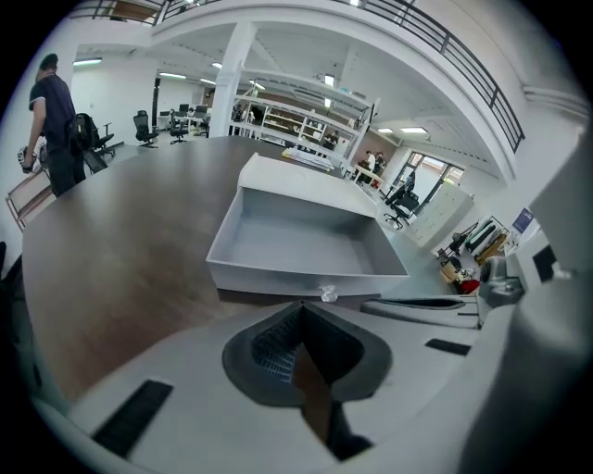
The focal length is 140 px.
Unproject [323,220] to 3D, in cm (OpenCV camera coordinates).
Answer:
(4.8, -2.5, 25.7)

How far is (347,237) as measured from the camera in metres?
0.267

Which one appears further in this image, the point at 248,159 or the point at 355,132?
the point at 355,132

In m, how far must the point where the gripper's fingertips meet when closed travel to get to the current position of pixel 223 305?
0.090

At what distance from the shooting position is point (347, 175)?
540.4 centimetres

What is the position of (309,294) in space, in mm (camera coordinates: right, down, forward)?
(13, 73, 160)

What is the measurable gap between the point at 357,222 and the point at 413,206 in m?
4.581

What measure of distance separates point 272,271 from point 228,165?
0.426 metres

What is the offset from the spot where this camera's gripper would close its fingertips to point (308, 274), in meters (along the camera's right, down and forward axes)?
(0.001, -0.016, 0.016)

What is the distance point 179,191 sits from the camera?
0.232 metres

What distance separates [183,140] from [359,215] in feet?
18.549

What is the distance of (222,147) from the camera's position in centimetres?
53.1

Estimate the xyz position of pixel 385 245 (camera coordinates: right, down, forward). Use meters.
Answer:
(0.146, 0.019, 0.209)

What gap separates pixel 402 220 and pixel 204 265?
529.2cm

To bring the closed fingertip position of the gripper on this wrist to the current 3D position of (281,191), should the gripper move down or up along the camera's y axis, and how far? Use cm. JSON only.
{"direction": "up", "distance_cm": 11.3}

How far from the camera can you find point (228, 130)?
71.19 inches

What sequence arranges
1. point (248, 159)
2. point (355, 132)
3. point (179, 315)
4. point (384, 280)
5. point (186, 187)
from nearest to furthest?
point (179, 315) < point (384, 280) < point (186, 187) < point (248, 159) < point (355, 132)

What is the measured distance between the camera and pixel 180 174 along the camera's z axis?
276 mm

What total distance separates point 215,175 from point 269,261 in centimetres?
29.8

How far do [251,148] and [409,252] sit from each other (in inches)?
117.39

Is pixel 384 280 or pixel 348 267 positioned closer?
pixel 384 280

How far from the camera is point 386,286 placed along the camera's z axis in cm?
17.5

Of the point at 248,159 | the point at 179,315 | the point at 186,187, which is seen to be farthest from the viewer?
the point at 248,159

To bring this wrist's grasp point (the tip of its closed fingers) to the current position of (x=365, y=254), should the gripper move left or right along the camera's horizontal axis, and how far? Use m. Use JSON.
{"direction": "right", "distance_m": 0.120}

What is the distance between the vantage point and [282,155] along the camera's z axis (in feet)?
2.150

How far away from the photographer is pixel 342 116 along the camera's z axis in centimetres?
478.3

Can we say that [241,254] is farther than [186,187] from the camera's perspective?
No
